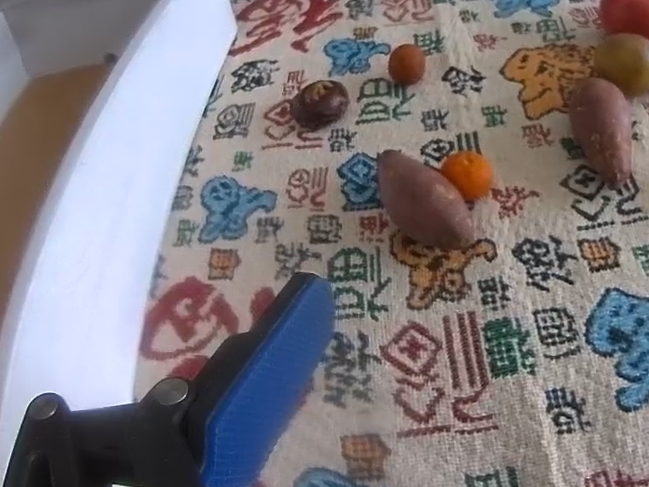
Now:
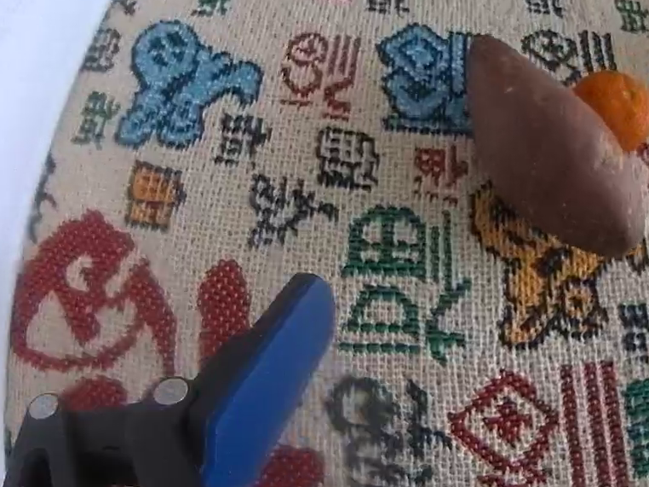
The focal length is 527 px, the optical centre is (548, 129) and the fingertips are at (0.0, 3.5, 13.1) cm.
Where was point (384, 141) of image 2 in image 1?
[344, 217]
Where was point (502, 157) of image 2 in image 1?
[397, 214]
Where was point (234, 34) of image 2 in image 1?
[257, 178]
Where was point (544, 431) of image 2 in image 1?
[434, 353]
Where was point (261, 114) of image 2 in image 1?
[278, 215]
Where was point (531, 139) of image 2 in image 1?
[411, 201]
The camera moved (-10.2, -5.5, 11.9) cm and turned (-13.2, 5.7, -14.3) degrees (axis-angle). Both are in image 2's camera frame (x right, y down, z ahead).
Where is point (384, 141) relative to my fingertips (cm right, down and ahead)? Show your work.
In image 1: (344, 217)
Lens distortion: large, but it mostly cancels out here
Without the rotation = (344, 217) rotated by (13.2, -5.7, 14.3) degrees = (281, 35)
Shift in y = 35 - 141 = -106 px
Pixels from centre = 35 - 129 = -94 px
Depth = (focal length × move down - pixels from centre × move ahead) / shift = (527 × (-5.5) - (-94) × 11.9) / (-106) = (-2898.5 - (-1118.6)) / (-106) = -1779.9 / (-106) = 16.8 cm
Right of the camera ≈ -5.4 cm
Down from the camera ≈ 0.4 cm
From the fingertips = (right, down, depth) - fingertips = (-5.4, 0.4, 16.8) - (0.0, 3.5, 13.1) = (-5.4, -3.1, 3.7) cm
If I closed now, would that point be between the fingertips? no
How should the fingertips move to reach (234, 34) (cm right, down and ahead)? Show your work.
In image 1: (257, 178)
Lens distortion: too large to triangulate
Depth by eye ≈ 17.8 cm
Right of the camera ≈ -12.3 cm
Down from the camera ≈ -3.7 cm
From the fingertips = (right, down, depth) - fingertips = (-12.3, -3.7, 17.8) - (0.0, 3.5, 13.1) = (-12.3, -7.2, 4.7) cm
If I closed now, would that point be between the fingertips? no
